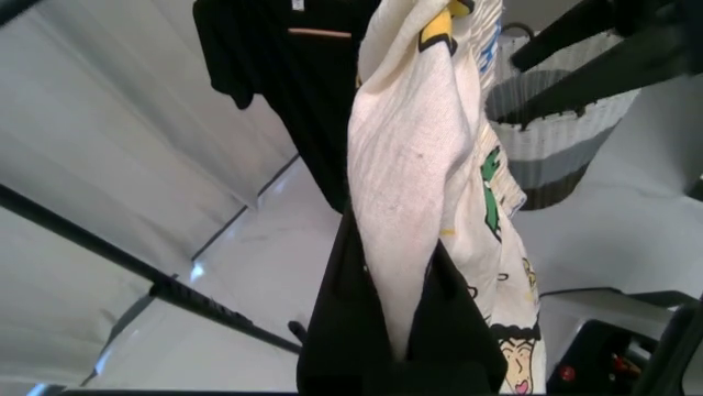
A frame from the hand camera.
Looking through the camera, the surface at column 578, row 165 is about 105.3 centimetres away.
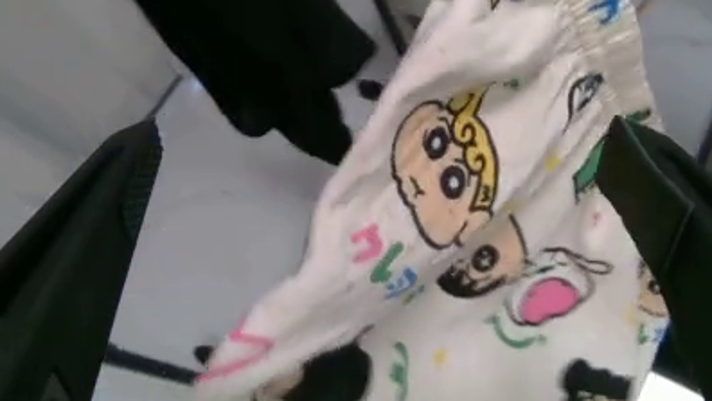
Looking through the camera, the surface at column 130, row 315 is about 141.2 centimetres away.
